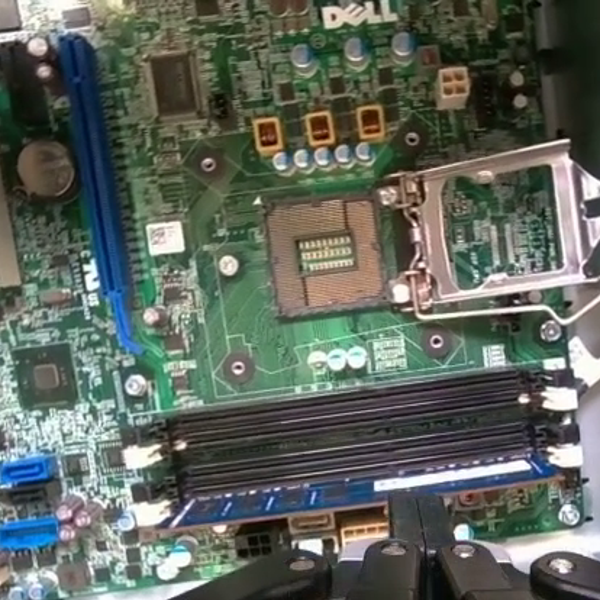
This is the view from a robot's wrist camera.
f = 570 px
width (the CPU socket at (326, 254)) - 4cm
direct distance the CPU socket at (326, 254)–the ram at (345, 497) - 9cm
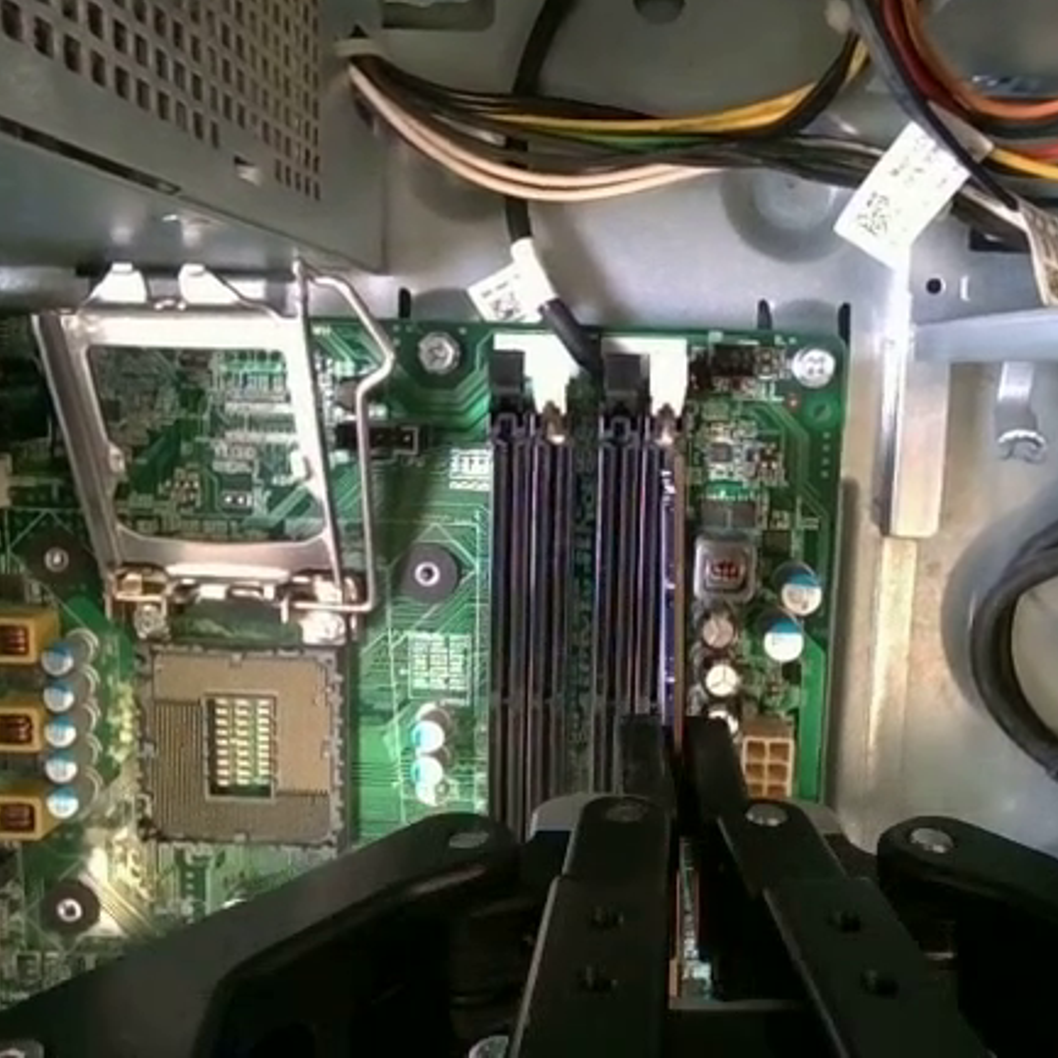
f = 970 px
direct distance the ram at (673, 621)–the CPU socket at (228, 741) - 9cm
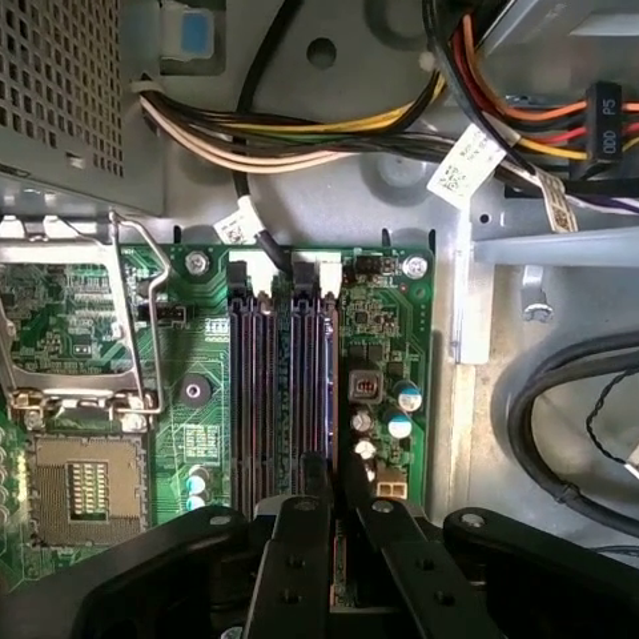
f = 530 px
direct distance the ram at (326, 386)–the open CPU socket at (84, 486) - 9cm
